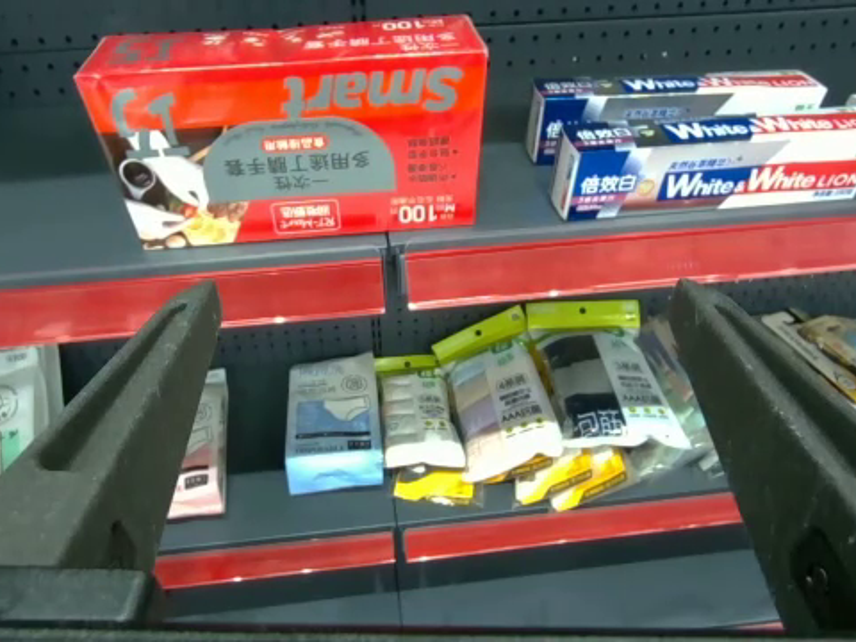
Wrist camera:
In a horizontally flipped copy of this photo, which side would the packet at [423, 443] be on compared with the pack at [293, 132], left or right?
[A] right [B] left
[B] left
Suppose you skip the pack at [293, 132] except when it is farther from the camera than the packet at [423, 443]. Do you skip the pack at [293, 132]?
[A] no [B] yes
[B] yes
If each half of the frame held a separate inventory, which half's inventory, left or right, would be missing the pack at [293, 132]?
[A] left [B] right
[B] right
